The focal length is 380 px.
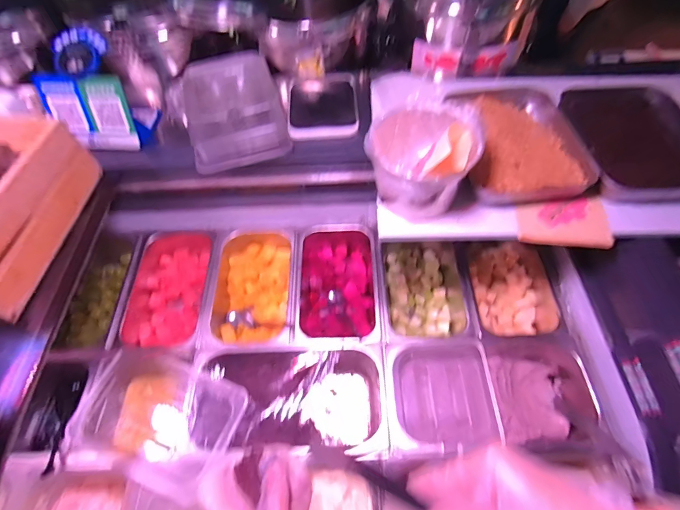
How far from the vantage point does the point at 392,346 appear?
657 mm

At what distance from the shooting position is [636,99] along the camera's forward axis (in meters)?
0.70

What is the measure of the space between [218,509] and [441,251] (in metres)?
0.64

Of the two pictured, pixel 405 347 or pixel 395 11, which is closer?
pixel 405 347

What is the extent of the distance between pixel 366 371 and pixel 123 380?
0.44 m

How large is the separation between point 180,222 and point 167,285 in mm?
139

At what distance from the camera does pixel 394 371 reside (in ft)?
2.07

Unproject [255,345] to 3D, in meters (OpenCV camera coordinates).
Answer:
(-0.146, 0.156, 0.654)

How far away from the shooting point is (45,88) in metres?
0.68

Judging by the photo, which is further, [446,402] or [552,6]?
[552,6]

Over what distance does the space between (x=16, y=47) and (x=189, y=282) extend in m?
0.71

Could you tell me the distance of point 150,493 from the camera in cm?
52.7

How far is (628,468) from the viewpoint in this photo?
543 mm

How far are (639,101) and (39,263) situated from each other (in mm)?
1061

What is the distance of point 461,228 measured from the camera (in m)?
0.60

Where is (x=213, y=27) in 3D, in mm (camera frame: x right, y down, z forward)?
(-264, -473, 786)

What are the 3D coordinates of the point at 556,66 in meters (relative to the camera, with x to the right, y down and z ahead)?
(0.837, -0.730, 1.463)

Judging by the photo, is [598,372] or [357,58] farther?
[357,58]

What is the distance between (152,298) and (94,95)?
1.297 ft

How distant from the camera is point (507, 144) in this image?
0.65 m

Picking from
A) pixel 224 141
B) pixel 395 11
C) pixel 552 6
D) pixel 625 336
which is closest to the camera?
pixel 625 336

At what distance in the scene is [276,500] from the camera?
1.273ft

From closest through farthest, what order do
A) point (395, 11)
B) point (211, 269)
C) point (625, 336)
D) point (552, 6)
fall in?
point (625, 336), point (211, 269), point (395, 11), point (552, 6)
